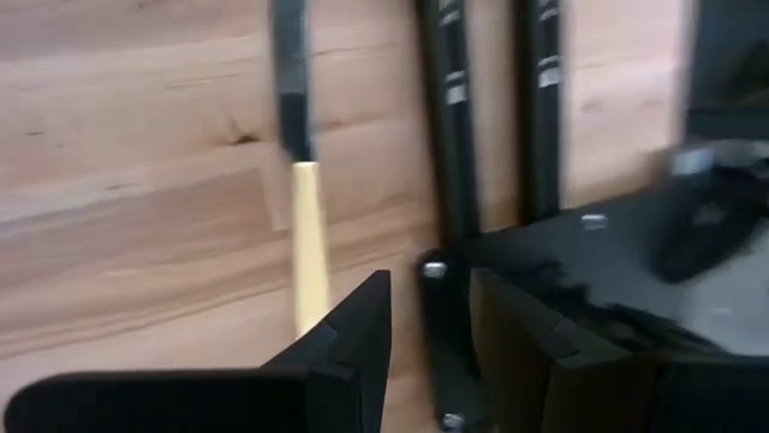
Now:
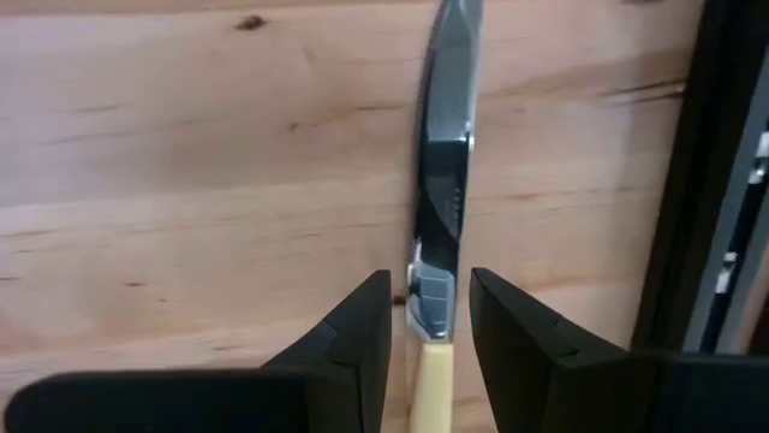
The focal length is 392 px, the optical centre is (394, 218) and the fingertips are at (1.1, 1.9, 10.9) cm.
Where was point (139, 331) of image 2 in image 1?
[43, 175]
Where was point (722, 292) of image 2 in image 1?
[458, 101]
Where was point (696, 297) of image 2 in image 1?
[441, 109]
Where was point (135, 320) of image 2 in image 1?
[38, 166]
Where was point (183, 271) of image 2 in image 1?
[77, 119]
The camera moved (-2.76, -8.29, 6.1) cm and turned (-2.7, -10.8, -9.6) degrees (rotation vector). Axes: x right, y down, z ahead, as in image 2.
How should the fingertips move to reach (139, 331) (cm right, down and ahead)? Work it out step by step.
Same point in image 1: (43, 175)
Lens distortion: small
Corrected for the turn = (43, 175) rotated by (2.7, 10.8, 9.6) degrees = (167, 118)
Shift in y = 118 − 331 = -213 px
Pixels from centre = 118 − 218 = -100 px
Depth = (focal length × move down − pixels from centre × move ahead) / shift = (392 × (-8.29) − (-100) × 6.1) / (-213) = (-3249.68 − (-610)) / (-213) = -2639.68 / (-213) = 12.4 cm
Right of the camera = (x − centre x) × depth / focal length = (139 − 394) × 12.4 / 392 = -8.1 cm
Down from the camera = (y − centre y) × depth / focal length = (331 − 218) × 12.4 / 392 = 3.6 cm
From the fingertips = (right, down, depth) − fingertips = (-8.1, 3.6, 12.4) − (1.1, 1.9, 10.9) = (-9.2, 1.7, 1.5) cm
Would the fingertips close on that exact spot? no
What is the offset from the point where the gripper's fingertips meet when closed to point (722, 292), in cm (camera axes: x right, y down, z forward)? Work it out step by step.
Same point in image 1: (458, 101)
Lens distortion: small
Corrected for the turn = (458, 101) rotated by (2.7, 10.8, 9.6) degrees = (561, 93)
Shift in y = 93 − 292 = -199 px
Pixels from centre = 93 − 218 = -125 px
Depth = (focal length × move down − pixels from centre × move ahead) / shift = (392 × (-8.29) − (-125) × 6.1) / (-199) = (-3249.68 − (-762.5)) / (-199) = -2487.18 / (-199) = 12.5 cm
Right of the camera = (x − centre x) × depth / focal length = (722 − 394) × 12.5 / 392 = 10.5 cm
Down from the camera = (y − centre y) × depth / focal length = (292 − 218) × 12.5 / 392 = 2.4 cm
From the fingertips = (right, down, depth) − fingertips = (10.5, 2.4, 12.5) − (1.1, 1.9, 10.9) = (9.4, 0.5, 1.6) cm
Would the fingertips close on that exact spot? no
